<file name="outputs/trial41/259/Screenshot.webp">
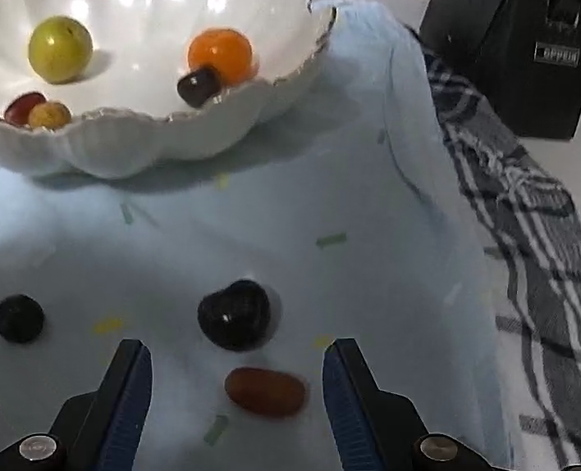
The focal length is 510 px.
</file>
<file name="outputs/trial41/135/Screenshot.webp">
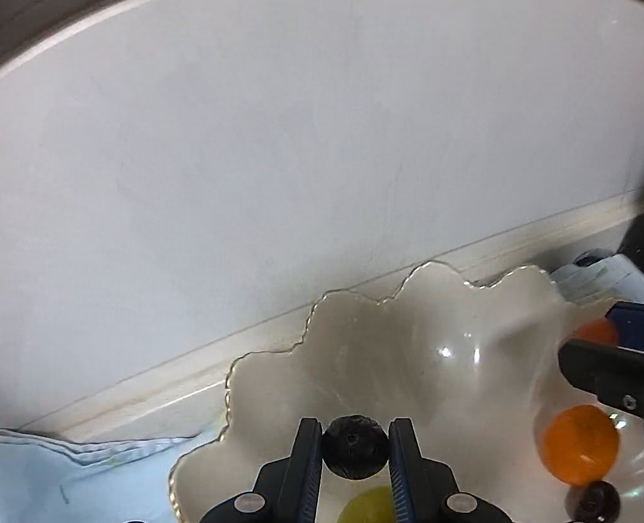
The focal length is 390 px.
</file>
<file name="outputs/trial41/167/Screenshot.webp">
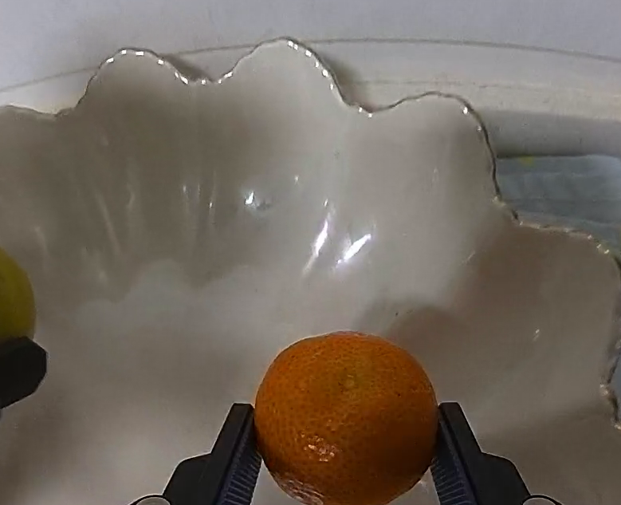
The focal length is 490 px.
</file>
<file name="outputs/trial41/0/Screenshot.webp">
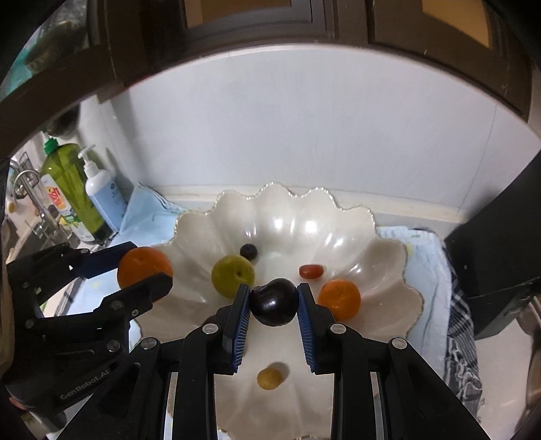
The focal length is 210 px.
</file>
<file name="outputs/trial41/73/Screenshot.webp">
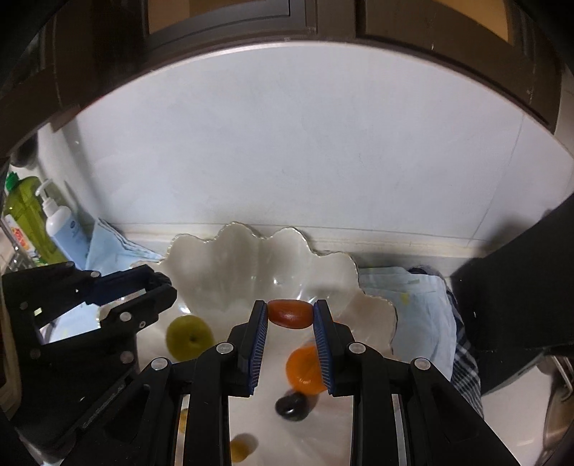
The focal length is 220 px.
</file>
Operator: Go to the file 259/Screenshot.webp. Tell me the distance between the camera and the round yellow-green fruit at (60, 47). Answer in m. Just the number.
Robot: 0.302
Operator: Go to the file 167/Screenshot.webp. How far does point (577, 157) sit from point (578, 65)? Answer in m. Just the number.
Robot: 0.038
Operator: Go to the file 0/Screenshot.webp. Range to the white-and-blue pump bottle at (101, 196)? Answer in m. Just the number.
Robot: 0.274
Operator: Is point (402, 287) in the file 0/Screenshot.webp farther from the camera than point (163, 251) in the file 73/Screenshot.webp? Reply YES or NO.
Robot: NO
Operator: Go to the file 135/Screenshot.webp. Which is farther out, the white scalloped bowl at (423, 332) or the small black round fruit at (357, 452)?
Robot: white scalloped bowl
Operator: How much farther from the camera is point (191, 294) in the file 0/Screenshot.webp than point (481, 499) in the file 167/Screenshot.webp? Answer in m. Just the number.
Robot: 0.152
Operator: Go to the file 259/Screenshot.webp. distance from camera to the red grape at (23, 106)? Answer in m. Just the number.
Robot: 0.282
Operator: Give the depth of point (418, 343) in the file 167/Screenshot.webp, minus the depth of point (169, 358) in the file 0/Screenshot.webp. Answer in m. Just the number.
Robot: 0.083
